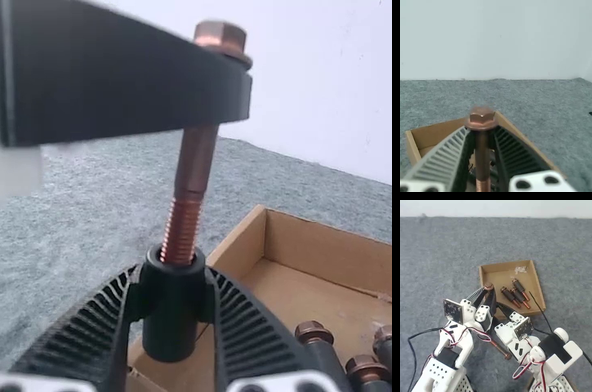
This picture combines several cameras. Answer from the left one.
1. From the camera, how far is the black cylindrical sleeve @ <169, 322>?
Estimated at 11.3 centimetres.
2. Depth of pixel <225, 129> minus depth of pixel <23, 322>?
26.8 centimetres.
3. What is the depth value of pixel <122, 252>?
26.1 centimetres.
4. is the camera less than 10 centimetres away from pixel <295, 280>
No
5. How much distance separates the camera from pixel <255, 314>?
Depth: 9.8 centimetres.
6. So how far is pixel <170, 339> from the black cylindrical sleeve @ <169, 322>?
Close to 0.7 centimetres.
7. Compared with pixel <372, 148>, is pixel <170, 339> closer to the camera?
Yes
